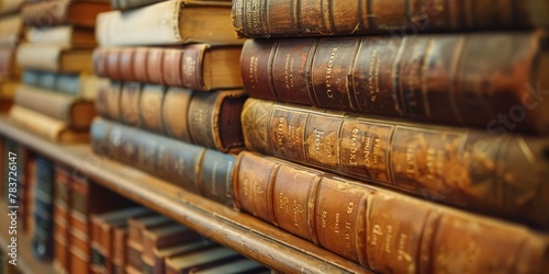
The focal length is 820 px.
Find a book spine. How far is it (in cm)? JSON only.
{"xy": [167, 159], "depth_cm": 102.0}
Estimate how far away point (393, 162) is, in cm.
74.1
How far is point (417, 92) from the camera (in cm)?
71.0
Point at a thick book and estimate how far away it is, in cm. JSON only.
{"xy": [172, 65], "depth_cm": 97.6}
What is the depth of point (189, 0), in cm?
96.5
